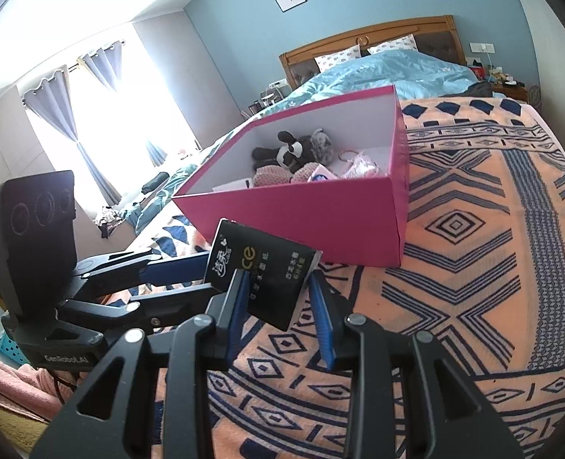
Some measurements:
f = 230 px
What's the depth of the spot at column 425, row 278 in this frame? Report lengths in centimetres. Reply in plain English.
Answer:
From where the picture was taken, the spot at column 425, row 278 is about 17.6 cm away.
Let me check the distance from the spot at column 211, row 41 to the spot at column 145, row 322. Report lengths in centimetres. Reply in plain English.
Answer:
Taking depth into account, the spot at column 211, row 41 and the spot at column 145, row 322 are 325.8 cm apart.
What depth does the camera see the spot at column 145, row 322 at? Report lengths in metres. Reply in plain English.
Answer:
The distance from the camera to the spot at column 145, row 322 is 0.093 m.
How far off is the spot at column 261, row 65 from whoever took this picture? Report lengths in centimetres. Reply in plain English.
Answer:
In this image, the depth of the spot at column 261, row 65 is roughly 215.9 cm.
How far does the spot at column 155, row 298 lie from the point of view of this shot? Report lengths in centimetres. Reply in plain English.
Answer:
The spot at column 155, row 298 is at a depth of 10.0 cm.
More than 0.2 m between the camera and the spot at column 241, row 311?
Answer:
No.
